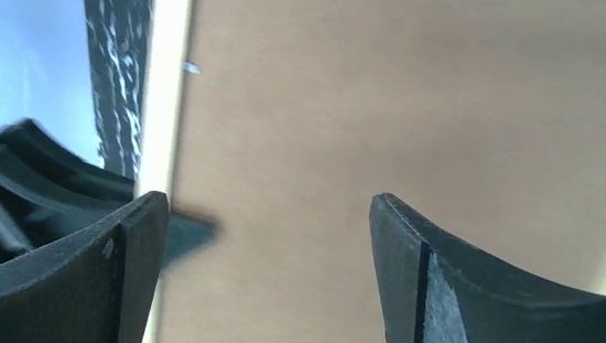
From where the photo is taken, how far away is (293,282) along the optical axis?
0.981ft

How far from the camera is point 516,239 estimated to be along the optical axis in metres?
0.321

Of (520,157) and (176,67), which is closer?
(176,67)

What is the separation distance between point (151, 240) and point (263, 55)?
0.445ft

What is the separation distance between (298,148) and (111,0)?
1.626 feet

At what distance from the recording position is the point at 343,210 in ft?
0.936

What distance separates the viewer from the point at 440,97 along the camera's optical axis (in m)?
0.269

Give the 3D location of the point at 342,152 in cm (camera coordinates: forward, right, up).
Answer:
(27.0, 2.2, 1.1)

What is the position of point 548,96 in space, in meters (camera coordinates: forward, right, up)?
(0.281, 0.144, 0.044)

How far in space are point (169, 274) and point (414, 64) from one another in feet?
0.599

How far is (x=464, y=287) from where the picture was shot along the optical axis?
0.076 meters

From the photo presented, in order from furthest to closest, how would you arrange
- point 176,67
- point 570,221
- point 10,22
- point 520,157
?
point 10,22, point 570,221, point 520,157, point 176,67

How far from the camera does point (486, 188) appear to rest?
30.1 centimetres

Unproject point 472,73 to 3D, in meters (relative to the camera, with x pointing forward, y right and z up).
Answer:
(0.267, 0.094, 0.055)

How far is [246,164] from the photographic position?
262mm

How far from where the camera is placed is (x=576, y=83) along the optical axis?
0.922 feet

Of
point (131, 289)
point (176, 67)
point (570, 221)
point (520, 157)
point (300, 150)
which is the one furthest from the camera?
point (570, 221)

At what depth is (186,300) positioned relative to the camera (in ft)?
0.947

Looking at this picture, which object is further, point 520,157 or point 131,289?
point 520,157

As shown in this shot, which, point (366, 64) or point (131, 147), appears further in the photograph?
point (131, 147)

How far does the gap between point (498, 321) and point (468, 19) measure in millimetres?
225

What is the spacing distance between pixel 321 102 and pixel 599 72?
168 millimetres
